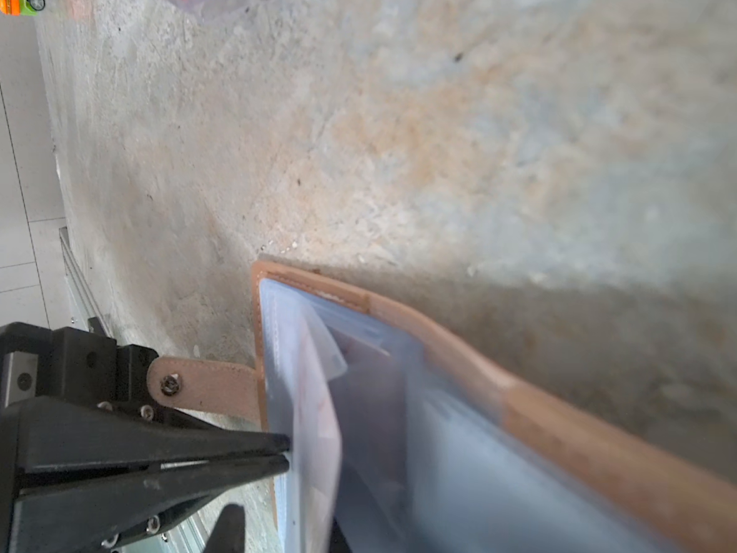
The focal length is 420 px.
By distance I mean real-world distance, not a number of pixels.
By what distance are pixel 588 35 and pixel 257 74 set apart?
0.278ft

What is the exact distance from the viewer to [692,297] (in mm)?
63

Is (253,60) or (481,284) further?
(253,60)

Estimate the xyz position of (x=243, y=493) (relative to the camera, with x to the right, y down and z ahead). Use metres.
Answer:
(-0.061, 0.098, 0.194)

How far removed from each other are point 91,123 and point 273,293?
0.27m

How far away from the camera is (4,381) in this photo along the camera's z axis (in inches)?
4.82

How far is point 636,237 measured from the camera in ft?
0.21

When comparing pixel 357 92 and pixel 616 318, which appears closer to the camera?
pixel 616 318

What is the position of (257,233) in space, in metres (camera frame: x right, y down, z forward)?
(-0.038, -0.013, 0.136)

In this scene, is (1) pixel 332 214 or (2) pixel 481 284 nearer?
(2) pixel 481 284

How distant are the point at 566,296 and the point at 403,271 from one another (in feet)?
0.10

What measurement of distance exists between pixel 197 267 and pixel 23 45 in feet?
1.66

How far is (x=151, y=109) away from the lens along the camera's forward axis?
0.19 metres

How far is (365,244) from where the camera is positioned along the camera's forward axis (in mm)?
101

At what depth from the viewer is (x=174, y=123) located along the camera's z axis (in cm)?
16.9

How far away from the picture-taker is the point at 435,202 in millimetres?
85

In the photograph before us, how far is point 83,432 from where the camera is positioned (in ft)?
0.38

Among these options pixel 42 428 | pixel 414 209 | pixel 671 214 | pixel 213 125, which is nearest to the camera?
pixel 671 214

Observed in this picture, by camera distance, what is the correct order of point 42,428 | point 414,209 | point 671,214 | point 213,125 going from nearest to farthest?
1. point 671,214
2. point 414,209
3. point 42,428
4. point 213,125

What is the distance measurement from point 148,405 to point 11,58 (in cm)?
54.1

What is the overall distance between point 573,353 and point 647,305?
12 millimetres

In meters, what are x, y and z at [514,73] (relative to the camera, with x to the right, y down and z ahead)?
(0.021, -0.028, 0.070)

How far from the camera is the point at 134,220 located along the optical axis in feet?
0.81
